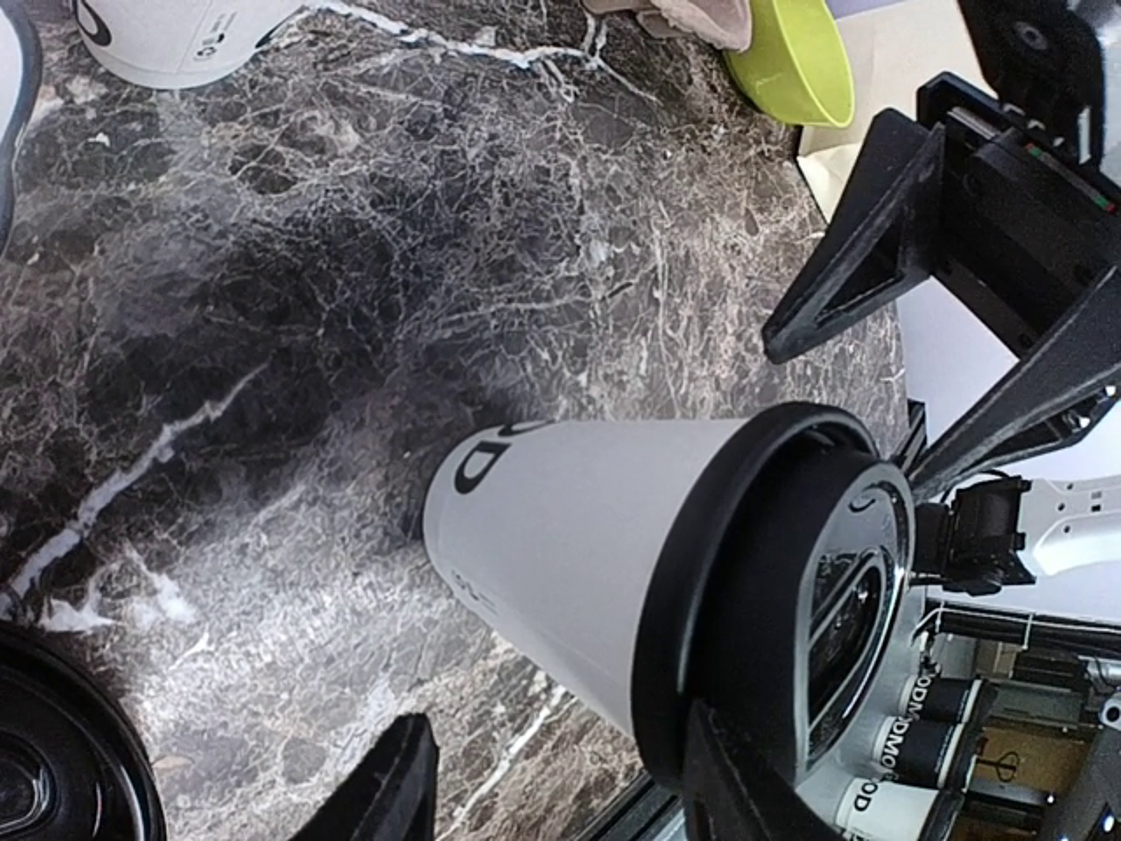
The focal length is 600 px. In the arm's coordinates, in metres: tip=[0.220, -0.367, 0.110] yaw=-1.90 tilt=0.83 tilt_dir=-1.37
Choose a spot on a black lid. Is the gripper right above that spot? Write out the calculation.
Black lid: at (76, 771)
Spot straight below the gripper: (331, 603)
Gap right in the picture ~ -0.084 m
Gap up in the picture ~ -0.029 m
Picture right, in the arm's axes = (cos(yaw), sin(yaw)) = (cos(-1.90), sin(-1.90)) = (-0.323, -0.946)
Picture up, in the arm's axes = (-sin(yaw), cos(yaw)) = (0.946, -0.323)
Move = gap right * picture right + gap up * picture up = -0.084 * (-0.323, -0.946) + (-0.029) * (0.946, -0.323) = (0.000, 0.089) m
New position = tip + move = (0.220, -0.367) + (0.000, 0.089) = (0.220, -0.278) m
Length of the move = sqrt(0.000**2 + 0.089**2) = 0.089 m
Lined up (within 0.02 m)? 0.089 >= 0.02, so no
